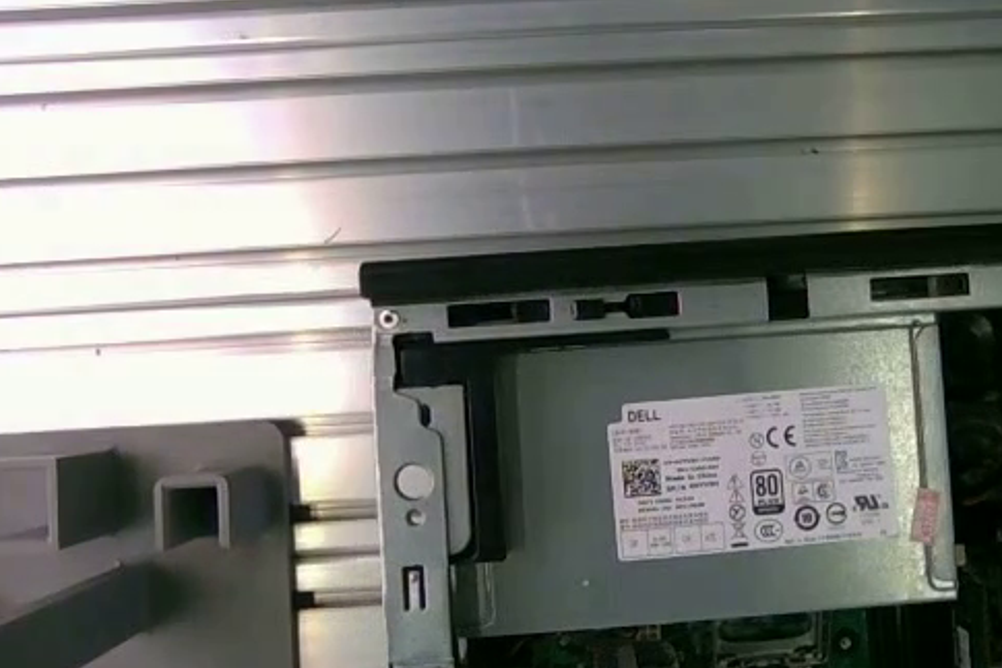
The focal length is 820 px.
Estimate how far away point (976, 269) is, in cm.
21.8
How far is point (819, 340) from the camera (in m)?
0.225
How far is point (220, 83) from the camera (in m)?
0.383
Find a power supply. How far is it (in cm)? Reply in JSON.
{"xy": [713, 487], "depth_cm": 22.4}
